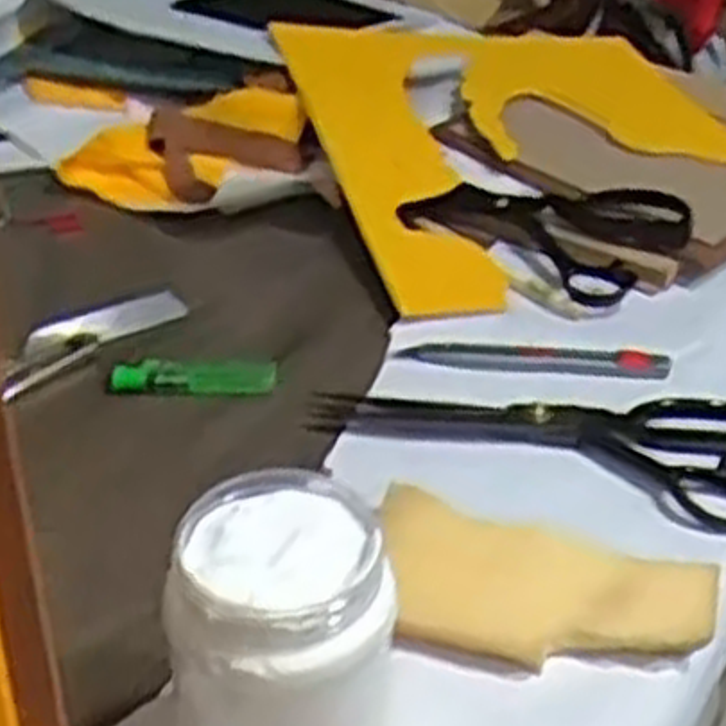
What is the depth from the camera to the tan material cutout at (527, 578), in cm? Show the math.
Edge pixels: (383, 539), (717, 625)
True span across the view ≈ 15.3 cm
Span in the image = sqrt((717 - 383)^2 + (625 - 539)^2) = 345 px
Focal length ≈ 1300 px
Depth = focal length * true span / span in the image = 1300 * 15.3 / 345 = 57.7 cm
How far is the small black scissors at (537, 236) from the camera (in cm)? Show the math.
Edge pixels: (398, 218), (692, 229)
True span across the view ≈ 18.7 cm
Span in the image = sqrt((692 - 398)^2 + (229 - 218)^2) = 294 px
Depth = focal length * true span / span in the image = 1300 * 18.7 / 294 = 82.7 cm
